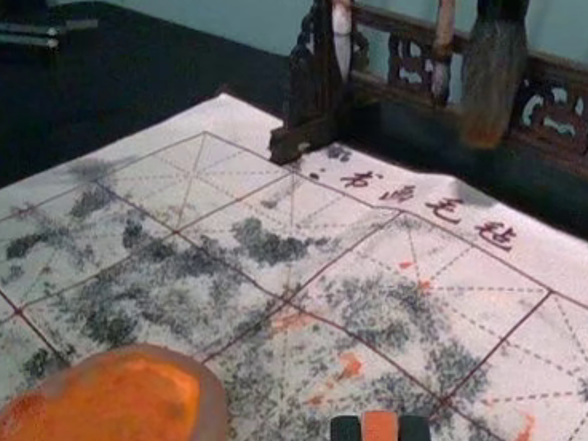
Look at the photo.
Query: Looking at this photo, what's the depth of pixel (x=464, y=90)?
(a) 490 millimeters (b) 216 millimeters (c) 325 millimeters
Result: (c) 325 millimeters
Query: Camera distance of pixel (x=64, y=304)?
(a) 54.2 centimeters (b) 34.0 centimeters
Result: (b) 34.0 centimeters
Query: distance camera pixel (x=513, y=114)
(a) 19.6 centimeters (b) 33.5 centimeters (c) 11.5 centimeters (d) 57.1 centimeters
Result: (b) 33.5 centimeters
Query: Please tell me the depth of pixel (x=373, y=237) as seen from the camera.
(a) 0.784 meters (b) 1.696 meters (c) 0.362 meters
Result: (c) 0.362 meters
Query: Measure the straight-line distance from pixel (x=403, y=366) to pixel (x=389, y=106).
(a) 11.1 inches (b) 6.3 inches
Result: (a) 11.1 inches
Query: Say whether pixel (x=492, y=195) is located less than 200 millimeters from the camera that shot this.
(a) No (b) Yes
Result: (a) No
